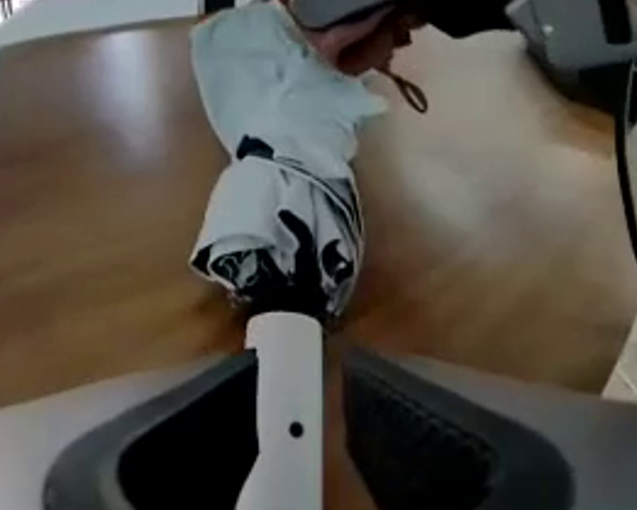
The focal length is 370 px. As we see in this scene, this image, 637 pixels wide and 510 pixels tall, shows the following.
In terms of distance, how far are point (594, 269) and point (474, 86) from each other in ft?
0.982

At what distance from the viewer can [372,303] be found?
20.8cm

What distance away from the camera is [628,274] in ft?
0.845

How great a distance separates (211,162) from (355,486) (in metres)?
0.215

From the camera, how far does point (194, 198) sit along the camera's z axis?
229 mm

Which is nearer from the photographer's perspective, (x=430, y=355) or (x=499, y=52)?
(x=430, y=355)

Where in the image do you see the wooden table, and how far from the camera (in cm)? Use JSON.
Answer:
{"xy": [86, 245], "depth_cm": 19.2}

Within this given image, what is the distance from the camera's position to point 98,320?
0.169 m

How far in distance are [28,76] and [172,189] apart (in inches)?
9.68

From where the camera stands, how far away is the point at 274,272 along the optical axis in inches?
6.22

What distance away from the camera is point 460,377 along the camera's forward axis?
0.294ft

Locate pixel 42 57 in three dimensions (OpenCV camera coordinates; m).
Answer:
(-0.315, -0.208, 0.314)

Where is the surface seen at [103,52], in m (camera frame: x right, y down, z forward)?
(-0.247, -0.220, 0.338)

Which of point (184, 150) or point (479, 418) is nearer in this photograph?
point (479, 418)

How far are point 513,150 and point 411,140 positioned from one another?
0.119 m

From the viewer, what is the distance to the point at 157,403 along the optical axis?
7.6 cm

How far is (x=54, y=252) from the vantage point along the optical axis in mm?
185

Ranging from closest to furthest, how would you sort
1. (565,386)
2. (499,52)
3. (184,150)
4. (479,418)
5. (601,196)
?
(479,418) < (565,386) < (184,150) < (601,196) < (499,52)
